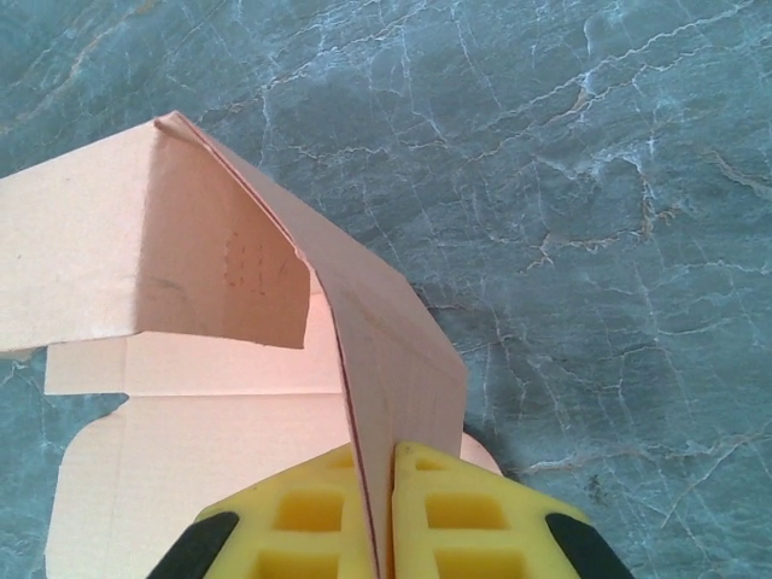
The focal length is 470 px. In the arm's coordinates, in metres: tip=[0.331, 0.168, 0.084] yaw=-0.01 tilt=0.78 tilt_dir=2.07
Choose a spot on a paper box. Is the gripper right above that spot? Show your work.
Paper box: at (177, 284)
Spot straight below the gripper: (482, 431)
Offset right in the image ≈ -0.028 m
Offset up in the image ≈ 0.033 m
Image right, in the arm's axes = (cos(yaw), sin(yaw)) = (cos(-0.01), sin(-0.01)) = (1.000, -0.010)
Image up, in the arm's axes = (-sin(yaw), cos(yaw)) = (0.010, 1.000)
Move = offset right × image right + offset up × image up = -0.028 × (1.000, -0.010) + 0.033 × (0.010, 1.000) = (-0.028, 0.033) m
Goal = tip + move = (0.331, 0.168) + (-0.028, 0.033) = (0.303, 0.201) m
Length of the move = √((-0.028)² + 0.033²) = 0.043 m
Lined up (within 0.02 m)? 0.043 ≥ 0.02, so no
